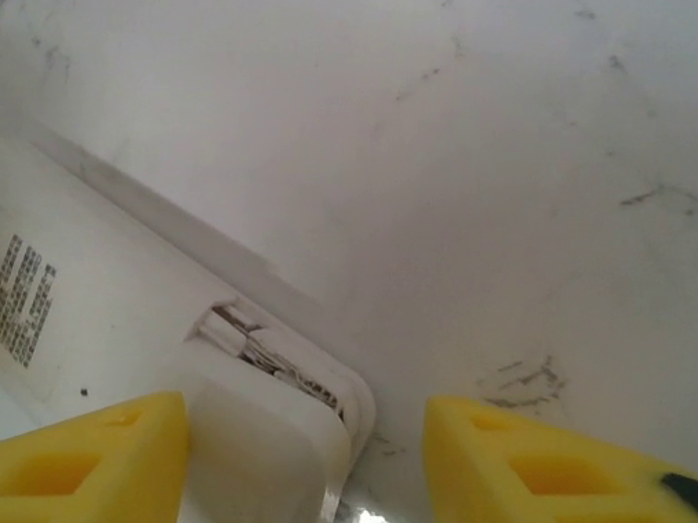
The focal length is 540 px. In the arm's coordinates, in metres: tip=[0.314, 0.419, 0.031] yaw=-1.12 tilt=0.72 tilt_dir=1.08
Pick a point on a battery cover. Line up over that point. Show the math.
Battery cover: at (262, 440)
Where the gripper would land: (306, 421)
Error right in the image: about -0.004 m
Error up in the image: about -0.002 m
Image right, in the arm's axes = (cos(yaw), sin(yaw)) = (cos(-1.12), sin(-1.12)) = (0.436, -0.900)
Image up, in the arm's axes = (-sin(yaw), cos(yaw)) = (0.900, 0.436)
Move = error right * image right + error up * image up = -0.004 * (0.436, -0.900) + (-0.002) * (0.900, 0.436) = (-0.004, 0.003) m
New position = tip + move = (0.314, 0.419) + (-0.004, 0.003) = (0.310, 0.422) m
Length of the move = sqrt((-0.004)^2 + 0.003^2) = 0.005 m
Lined up to begin with (within 0.02 m)? 0.005 < 0.02, so yes
